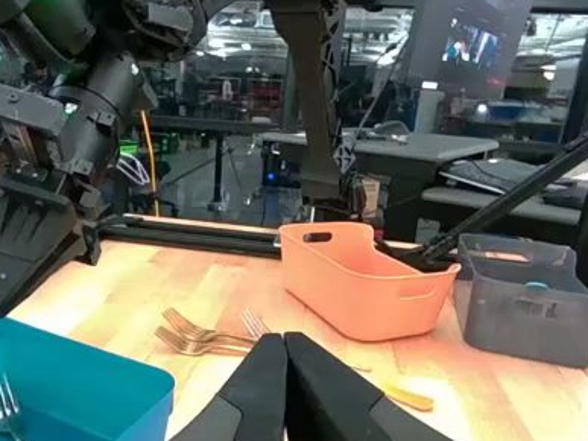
Q1. How far apart sideways are the gripper tips and the blue container at x=93, y=374, and in what direction? Reply in plain English.
A1. For the blue container at x=93, y=374: 11.0 centimeters to the left.

Q2. Operator check: the orange container at x=366, y=285 left or right of TCP? Reply in plain English.
A2. I'd say right.

Q3. Does the hand have to go higher or lower in its camera image to point at the blue container at x=93, y=374? Reply in plain English.
A3. Move down in the image.

